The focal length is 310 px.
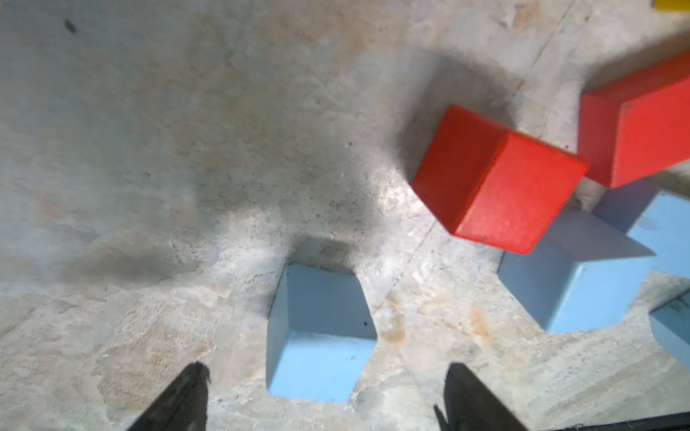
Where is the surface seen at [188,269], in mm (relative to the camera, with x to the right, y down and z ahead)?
(-57, 18, 111)

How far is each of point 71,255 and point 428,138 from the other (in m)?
0.125

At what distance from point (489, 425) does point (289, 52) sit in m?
0.100

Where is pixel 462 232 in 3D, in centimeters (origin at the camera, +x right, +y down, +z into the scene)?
(3.2, 0.4, 8.9)

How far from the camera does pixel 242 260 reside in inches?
4.52

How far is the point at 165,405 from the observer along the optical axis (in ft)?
0.246

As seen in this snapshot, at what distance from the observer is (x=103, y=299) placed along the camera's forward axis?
11.1 centimetres

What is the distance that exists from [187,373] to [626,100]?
148mm

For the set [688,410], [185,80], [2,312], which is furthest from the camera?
[688,410]

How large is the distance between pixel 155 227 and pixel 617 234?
160mm

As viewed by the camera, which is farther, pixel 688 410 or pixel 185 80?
pixel 688 410

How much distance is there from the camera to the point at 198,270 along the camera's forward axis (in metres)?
0.113

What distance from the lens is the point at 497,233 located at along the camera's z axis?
9.1cm

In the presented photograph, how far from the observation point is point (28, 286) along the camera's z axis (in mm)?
102

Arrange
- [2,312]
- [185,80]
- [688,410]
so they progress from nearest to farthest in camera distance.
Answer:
[185,80] → [2,312] → [688,410]

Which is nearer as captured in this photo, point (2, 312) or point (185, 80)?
point (185, 80)

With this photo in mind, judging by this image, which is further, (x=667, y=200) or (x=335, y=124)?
(x=667, y=200)

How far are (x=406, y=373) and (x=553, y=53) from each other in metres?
0.143

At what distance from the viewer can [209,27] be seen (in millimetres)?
78

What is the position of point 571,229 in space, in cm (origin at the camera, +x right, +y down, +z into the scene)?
(8.1, 0.4, 11.9)

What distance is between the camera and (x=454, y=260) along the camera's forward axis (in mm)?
135

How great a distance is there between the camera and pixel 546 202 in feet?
0.292
